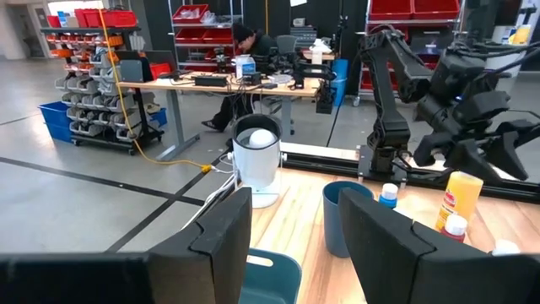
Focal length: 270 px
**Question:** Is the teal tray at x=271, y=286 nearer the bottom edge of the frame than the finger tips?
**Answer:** yes

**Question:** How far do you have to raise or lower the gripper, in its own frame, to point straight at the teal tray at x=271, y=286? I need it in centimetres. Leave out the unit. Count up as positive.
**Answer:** -28.0

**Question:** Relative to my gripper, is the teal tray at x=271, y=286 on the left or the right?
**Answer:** left

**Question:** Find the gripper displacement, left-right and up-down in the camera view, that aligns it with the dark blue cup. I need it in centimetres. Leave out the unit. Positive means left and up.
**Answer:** (-9.8, -24.9)

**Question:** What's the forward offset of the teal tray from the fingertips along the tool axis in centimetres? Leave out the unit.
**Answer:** 22.9

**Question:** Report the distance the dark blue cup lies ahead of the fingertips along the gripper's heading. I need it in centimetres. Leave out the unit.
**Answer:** 30.4

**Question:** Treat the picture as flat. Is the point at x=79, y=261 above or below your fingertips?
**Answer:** below

